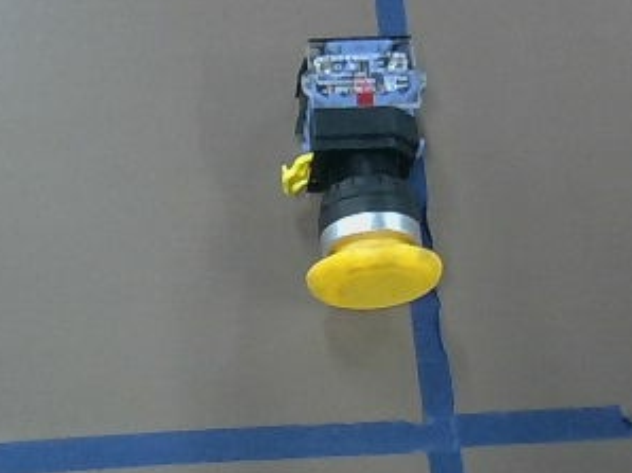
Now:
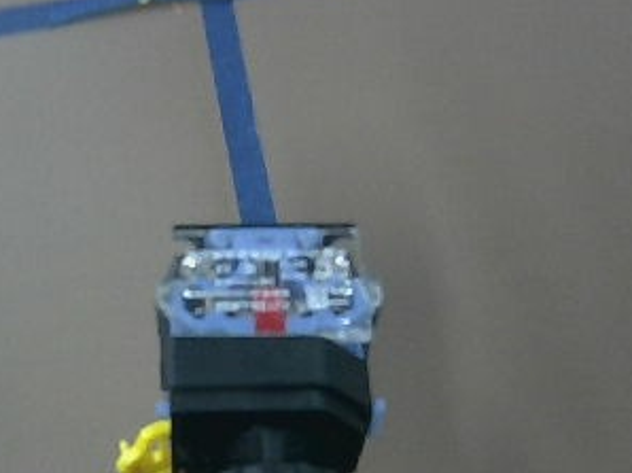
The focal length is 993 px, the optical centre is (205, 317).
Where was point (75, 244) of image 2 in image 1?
out of view
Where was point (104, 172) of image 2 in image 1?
out of view
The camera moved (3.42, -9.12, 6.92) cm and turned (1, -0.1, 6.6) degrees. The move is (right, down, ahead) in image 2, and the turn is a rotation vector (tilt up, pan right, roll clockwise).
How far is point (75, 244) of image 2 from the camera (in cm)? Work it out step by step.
In image 1: out of view, so can't triangulate
Depth by eye ≈ 27.1 cm
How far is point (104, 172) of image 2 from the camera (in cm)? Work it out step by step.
In image 1: out of view, so can't triangulate
Depth by eye ≈ 27.7 cm
